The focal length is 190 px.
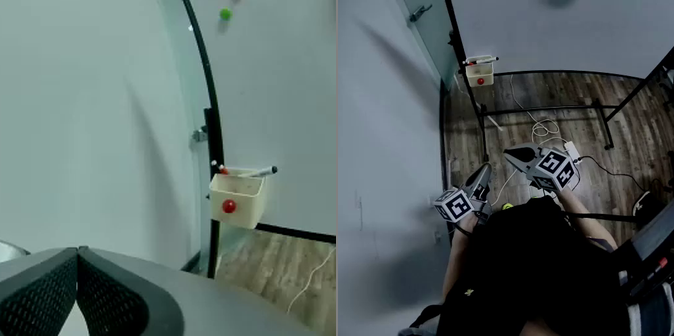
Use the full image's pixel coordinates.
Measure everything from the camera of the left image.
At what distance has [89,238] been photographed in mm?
721

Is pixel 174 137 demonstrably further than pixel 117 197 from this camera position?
Yes

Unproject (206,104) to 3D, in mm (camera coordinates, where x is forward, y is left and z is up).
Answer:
(1309, -275, 423)

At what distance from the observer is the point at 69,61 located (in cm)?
59.8

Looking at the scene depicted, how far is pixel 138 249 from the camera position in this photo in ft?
3.200

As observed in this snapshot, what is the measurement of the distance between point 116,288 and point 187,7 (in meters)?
0.649

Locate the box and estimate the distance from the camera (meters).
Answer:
[237,198], 0.447 meters

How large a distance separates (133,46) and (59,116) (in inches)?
23.66

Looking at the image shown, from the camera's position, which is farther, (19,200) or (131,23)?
(131,23)

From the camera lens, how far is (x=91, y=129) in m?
0.701

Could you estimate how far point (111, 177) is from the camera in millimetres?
796

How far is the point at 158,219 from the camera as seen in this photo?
1.085 meters

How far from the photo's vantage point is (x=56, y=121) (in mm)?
572

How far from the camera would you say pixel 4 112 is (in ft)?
1.364

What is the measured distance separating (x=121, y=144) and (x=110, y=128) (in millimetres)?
94

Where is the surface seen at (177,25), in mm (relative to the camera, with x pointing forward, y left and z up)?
(1167, -151, 975)

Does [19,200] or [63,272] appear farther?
[19,200]

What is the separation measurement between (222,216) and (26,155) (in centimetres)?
61.2
